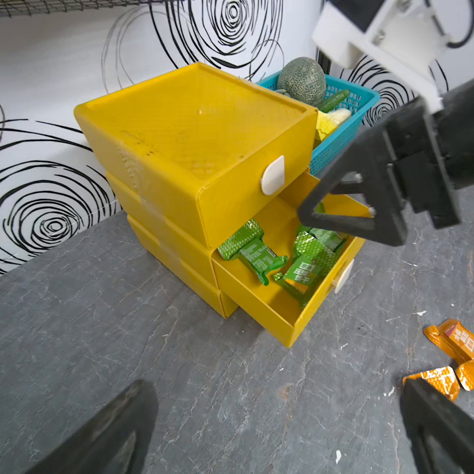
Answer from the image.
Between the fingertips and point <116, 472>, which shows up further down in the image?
In the image, point <116, 472> appears further down.

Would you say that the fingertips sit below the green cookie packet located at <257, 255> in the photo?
Yes.

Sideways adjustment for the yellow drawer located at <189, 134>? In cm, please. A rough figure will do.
Just about 9 cm left.

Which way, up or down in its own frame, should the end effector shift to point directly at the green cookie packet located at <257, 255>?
You'd move down.

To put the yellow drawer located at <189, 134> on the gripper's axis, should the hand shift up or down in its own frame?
It's up in the gripper's frame.

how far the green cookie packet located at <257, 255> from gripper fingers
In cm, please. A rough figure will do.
About 24 cm straight-line.

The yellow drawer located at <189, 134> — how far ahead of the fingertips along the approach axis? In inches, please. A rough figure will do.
Approx. 9 in.

